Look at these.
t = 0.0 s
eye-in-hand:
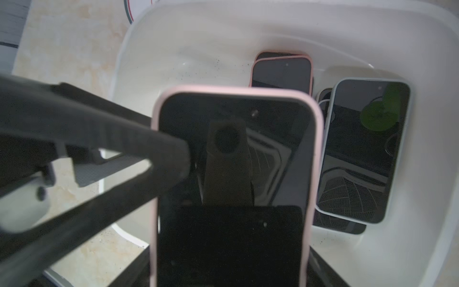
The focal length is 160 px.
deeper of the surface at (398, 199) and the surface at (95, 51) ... the surface at (95, 51)
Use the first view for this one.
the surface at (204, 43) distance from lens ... 24 cm
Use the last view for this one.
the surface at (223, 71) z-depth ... 25 cm
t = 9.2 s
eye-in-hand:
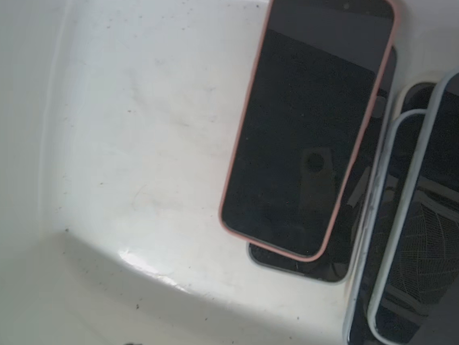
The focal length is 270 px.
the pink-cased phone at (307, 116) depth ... 15 cm
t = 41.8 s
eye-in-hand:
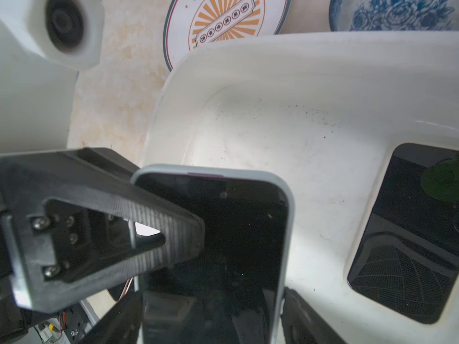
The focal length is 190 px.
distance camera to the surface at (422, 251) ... 19 cm
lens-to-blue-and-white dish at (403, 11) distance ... 21 cm
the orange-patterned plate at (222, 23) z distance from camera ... 30 cm
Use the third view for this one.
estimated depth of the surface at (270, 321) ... 9 cm
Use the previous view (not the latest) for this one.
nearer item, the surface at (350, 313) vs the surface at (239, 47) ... the surface at (350, 313)
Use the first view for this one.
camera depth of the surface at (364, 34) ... 16 cm
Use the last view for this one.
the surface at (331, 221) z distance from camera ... 23 cm
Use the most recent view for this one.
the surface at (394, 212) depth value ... 20 cm
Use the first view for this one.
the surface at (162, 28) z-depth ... 20 cm
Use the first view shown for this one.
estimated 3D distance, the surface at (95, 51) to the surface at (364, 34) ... 43 cm
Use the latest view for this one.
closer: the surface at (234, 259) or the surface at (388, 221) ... the surface at (234, 259)
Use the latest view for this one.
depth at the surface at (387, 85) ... 19 cm
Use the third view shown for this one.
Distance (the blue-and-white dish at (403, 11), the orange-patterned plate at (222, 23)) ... 21 cm
